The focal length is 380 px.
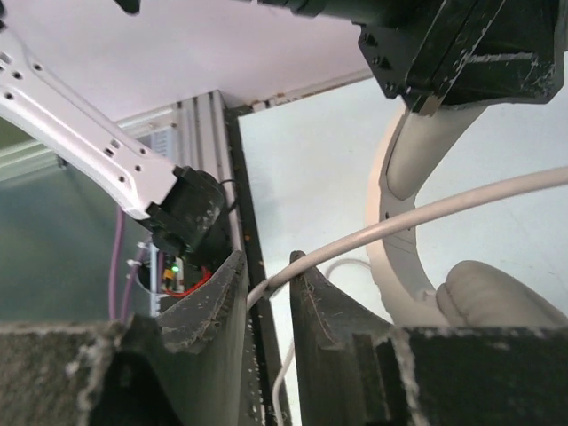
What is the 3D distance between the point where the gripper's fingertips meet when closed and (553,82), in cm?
15.6

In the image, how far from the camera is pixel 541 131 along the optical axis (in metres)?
0.51

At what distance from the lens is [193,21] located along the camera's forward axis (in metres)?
0.57

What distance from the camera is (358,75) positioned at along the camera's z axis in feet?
2.24

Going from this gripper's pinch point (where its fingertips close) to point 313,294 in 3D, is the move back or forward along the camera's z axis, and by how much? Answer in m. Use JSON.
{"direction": "back", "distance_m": 0.051}

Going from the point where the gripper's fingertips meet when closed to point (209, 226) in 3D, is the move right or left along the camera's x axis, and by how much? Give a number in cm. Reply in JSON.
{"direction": "left", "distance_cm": 7.4}

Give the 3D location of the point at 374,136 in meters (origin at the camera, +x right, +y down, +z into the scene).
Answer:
(0.129, -0.111, 0.557)

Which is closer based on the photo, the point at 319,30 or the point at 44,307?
the point at 44,307

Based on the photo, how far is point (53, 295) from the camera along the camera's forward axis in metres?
0.53

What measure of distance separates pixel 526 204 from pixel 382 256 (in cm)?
38.2

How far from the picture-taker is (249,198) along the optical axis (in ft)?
1.81

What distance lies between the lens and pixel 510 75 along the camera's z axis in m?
0.17

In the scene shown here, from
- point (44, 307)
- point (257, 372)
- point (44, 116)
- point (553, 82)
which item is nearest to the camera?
point (553, 82)

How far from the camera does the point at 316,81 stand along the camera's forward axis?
0.70 metres

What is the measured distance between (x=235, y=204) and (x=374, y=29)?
394 mm

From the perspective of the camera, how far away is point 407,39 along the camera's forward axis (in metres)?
0.14

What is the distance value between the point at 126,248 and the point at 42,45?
0.33 m

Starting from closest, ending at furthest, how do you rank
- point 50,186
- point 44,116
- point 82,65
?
1. point 44,116
2. point 82,65
3. point 50,186

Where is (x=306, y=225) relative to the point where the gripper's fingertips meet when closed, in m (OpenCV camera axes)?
(0.036, -0.001, 0.356)

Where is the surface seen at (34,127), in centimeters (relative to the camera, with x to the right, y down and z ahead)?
(-21.7, -7.5, 32.1)

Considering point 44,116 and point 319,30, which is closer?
point 44,116

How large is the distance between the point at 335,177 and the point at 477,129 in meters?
0.20

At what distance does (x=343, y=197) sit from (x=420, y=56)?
38.2 cm

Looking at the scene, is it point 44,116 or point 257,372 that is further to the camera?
point 257,372

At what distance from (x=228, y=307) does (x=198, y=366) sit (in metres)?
0.04

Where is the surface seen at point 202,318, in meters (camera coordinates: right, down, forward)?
(-0.018, 0.023, 0.082)

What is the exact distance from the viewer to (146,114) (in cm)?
68.4
